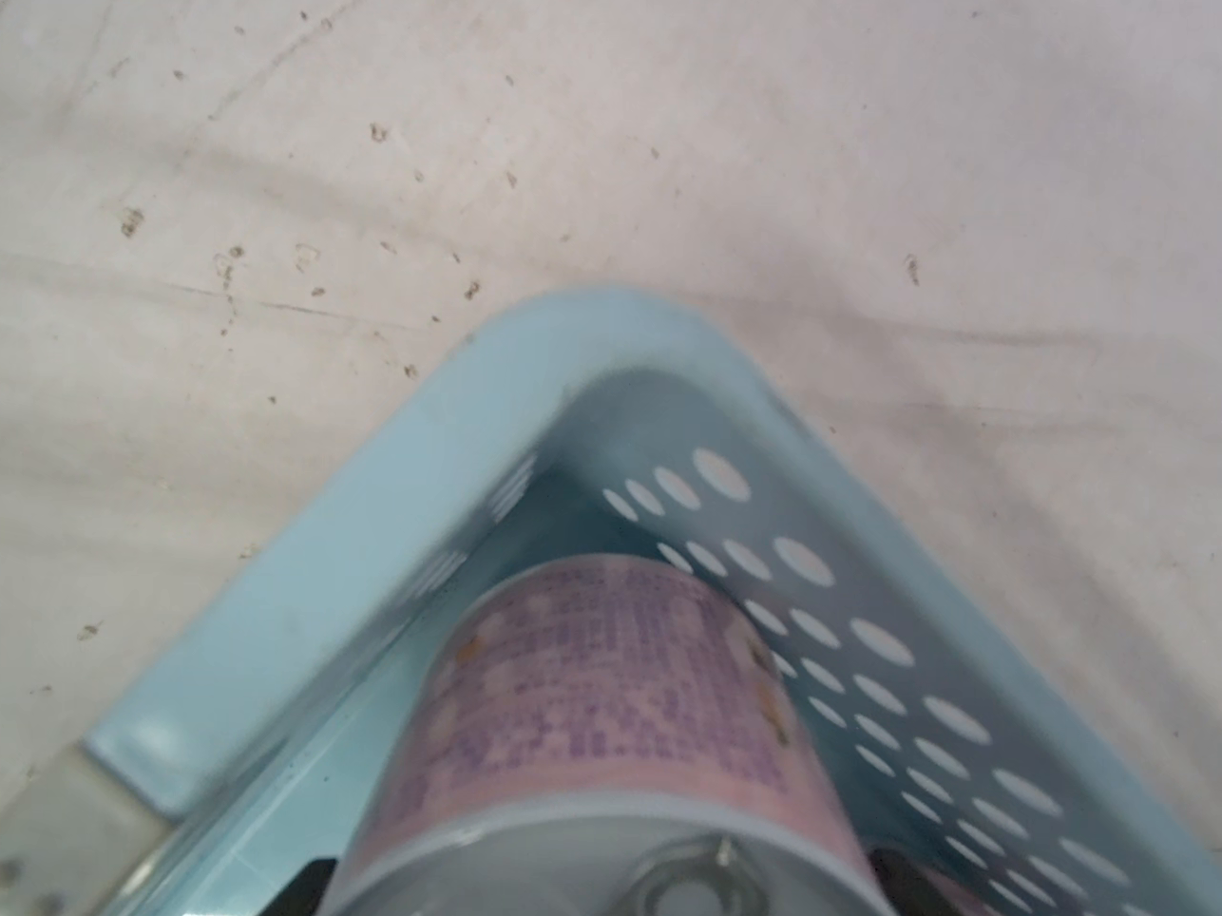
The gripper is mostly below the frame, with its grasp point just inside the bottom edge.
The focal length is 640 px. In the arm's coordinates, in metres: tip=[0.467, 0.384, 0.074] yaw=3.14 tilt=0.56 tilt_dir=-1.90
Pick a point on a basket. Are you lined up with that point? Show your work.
Basket: pixel (330, 579)
Going straight down, the gripper lands at: (557, 778)
Error right in the image ≈ -0.032 m
Error up in the image ≈ 0.044 m
Image right, in the arm's axes = (cos(yaw), sin(yaw)) = (cos(3.14), sin(3.14)) = (-1.000, 0.002)
Image up, in the arm's axes = (-sin(yaw), cos(yaw)) = (-0.002, -1.000)
Move = error right × image right + error up × image up = -0.032 × (-1.000, 0.002) + 0.044 × (-0.002, -1.000) = (0.032, -0.044) m
Goal = tip + move = (0.467, 0.384) + (0.032, -0.044) = (0.499, 0.340) m
Length of the move = √(0.032² + (-0.044)²) = 0.054 m
Lined up (within 0.02 m)? 0.054 ≥ 0.02, so no
